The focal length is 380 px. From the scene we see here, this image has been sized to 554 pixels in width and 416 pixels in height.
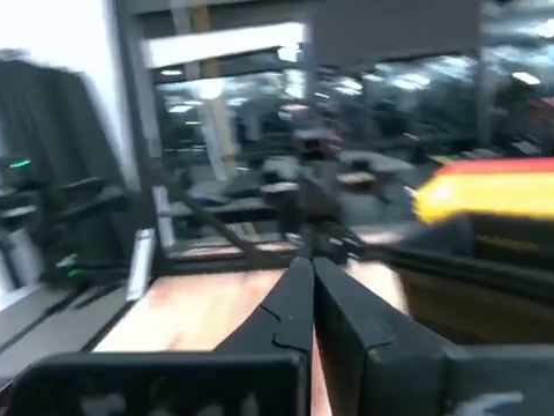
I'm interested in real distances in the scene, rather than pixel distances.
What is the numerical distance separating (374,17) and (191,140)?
6.552ft

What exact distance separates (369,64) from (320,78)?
1.369ft

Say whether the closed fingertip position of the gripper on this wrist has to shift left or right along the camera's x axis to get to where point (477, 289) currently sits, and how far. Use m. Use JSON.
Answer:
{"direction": "right", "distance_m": 0.096}

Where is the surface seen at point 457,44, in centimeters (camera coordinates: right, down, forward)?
(143.3, -129.6, 294.2)

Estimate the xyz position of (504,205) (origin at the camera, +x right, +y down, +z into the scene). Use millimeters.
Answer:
(207, -3, 335)

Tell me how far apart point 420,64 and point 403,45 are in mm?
205

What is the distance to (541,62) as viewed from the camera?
281.7 cm

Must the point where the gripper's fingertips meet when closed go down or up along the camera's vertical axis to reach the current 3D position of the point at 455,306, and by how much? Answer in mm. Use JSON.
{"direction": "down", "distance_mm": 38}

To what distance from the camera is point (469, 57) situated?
294.8cm

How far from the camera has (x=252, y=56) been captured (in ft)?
10.798

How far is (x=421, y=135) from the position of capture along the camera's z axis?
3.145 m

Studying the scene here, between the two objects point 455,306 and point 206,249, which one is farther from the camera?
point 206,249

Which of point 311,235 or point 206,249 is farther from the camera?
point 206,249

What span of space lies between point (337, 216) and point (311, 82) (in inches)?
103.75

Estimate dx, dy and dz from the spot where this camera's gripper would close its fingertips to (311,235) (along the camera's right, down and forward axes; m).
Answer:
(0.061, 0.039, 0.691)

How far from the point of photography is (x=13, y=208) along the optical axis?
71.9 cm

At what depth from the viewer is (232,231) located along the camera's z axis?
85.3 cm

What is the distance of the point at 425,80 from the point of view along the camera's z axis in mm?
3044

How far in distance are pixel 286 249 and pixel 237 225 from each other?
370 mm

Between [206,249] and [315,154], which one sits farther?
[206,249]

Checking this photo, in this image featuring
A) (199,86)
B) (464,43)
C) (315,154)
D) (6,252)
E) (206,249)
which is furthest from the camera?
(199,86)

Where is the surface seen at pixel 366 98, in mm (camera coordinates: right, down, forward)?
(750, -913, 3131)

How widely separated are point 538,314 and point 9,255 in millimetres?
871

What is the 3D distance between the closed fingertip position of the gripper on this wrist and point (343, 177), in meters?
0.510

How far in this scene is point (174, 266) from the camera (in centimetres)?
83.7

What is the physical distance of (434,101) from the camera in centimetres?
307.1

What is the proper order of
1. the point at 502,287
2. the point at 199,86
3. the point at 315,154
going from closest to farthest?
the point at 502,287 → the point at 315,154 → the point at 199,86
